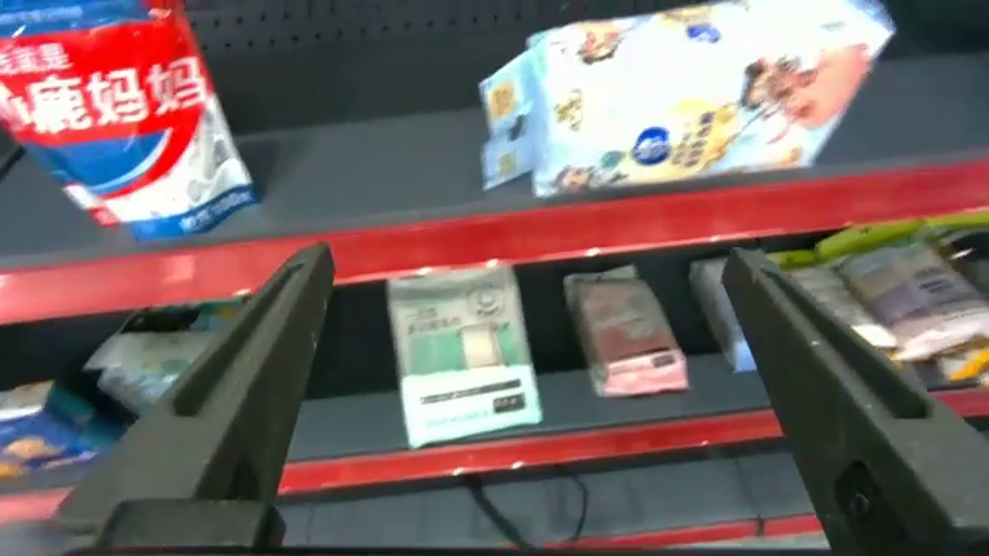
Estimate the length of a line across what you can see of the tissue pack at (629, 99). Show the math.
Actual size ≈ 23.2 cm
Endpoints: (487, 116), (866, 71)
Apparent size = sqrt((866 - 487)^2 + (116 - 71)^2) = 382 px
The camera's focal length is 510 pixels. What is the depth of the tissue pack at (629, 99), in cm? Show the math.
Distance = focal length * actual size / apparent size = 510 * 23.2 / 382 = 31.0 cm
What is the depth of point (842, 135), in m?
0.386
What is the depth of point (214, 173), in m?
0.363
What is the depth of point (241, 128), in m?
0.469
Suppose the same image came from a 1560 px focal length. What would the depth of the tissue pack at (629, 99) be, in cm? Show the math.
Distance = focal length * actual size / apparent size = 1560 * 23.2 / 382 = 94.7 cm
